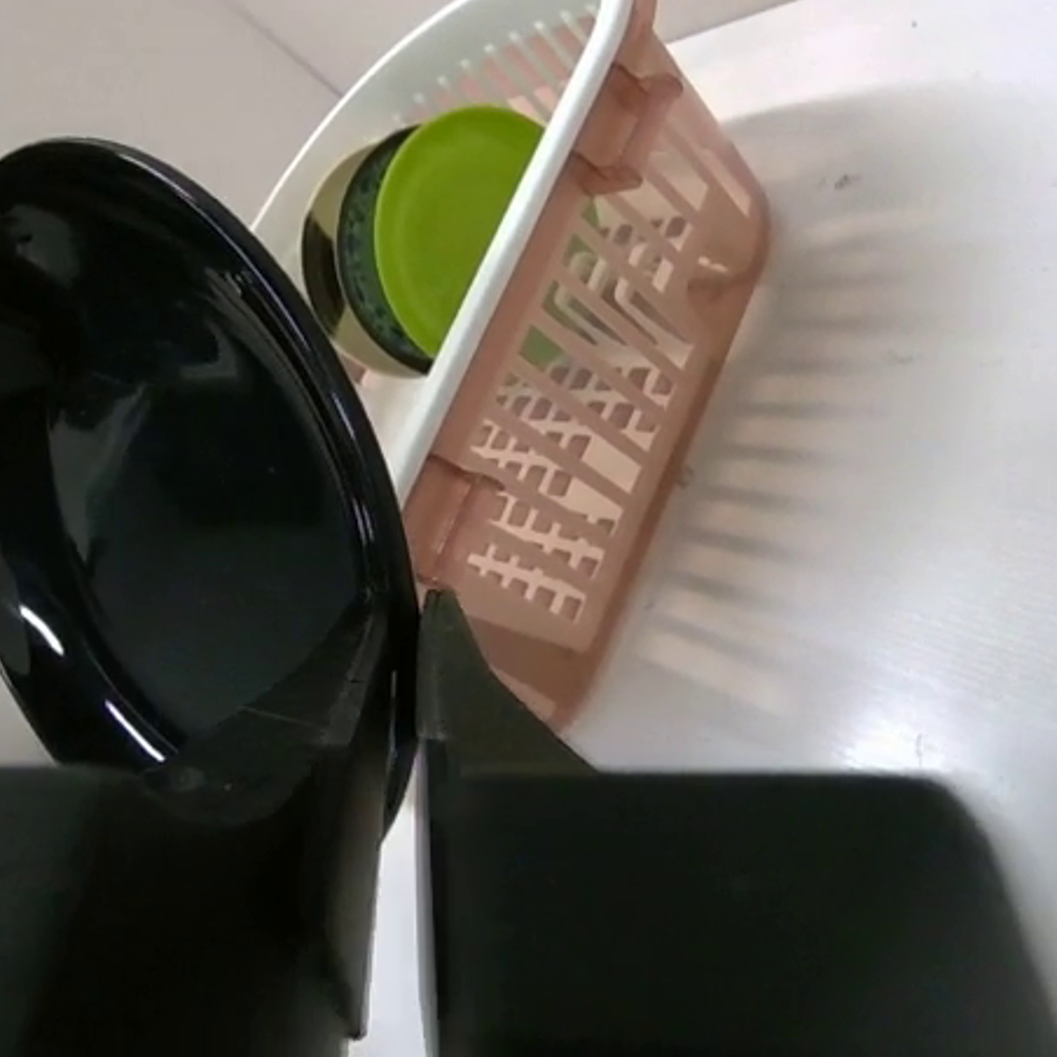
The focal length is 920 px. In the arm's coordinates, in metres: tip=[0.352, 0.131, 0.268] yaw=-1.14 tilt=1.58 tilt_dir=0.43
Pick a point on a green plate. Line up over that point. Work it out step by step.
Green plate: pixel (452, 181)
Where the gripper would land: (1003, 922)
Error right in the picture ≈ -0.096 m
Error up in the picture ≈ 0.366 m
Picture right, in the arm's axes = (cos(yaw), sin(yaw)) = (cos(-1.14), sin(-1.14)) = (0.418, -0.909)
Picture up, in the arm's axes = (-sin(yaw), cos(yaw)) = (0.909, 0.418)
Move = error right · picture right + error up · picture up = -0.096 · (0.418, -0.909) + 0.366 · (0.909, 0.418) = (0.293, 0.240) m
Target = tip + move = (0.352, 0.131) + (0.293, 0.240) = (0.645, 0.371) m
Length of the move = √(0.293² + 0.240²) = 0.379 m
Lined up already (within 0.02 m)? 0.379 ≥ 0.02, so no
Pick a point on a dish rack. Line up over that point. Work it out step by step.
Dish rack: pixel (534, 450)
Where the gripper would land: (1003, 922)
Error right in the picture ≈ -0.082 m
Error up in the picture ≈ 0.179 m
Picture right, in the arm's axes = (cos(yaw), sin(yaw)) = (cos(-1.14), sin(-1.14)) = (0.418, -0.909)
Picture up, in the arm's axes = (-sin(yaw), cos(yaw)) = (0.909, 0.418)
Move = error right · picture right + error up · picture up = -0.082 · (0.418, -0.909) + 0.179 · (0.909, 0.418) = (0.128, 0.149) m
Target = tip + move = (0.352, 0.131) + (0.128, 0.149) = (0.480, 0.280) m
Length of the move = √(0.128² + 0.149²) = 0.196 m
Lined up already (within 0.02 m)? 0.196 ≥ 0.02, so no
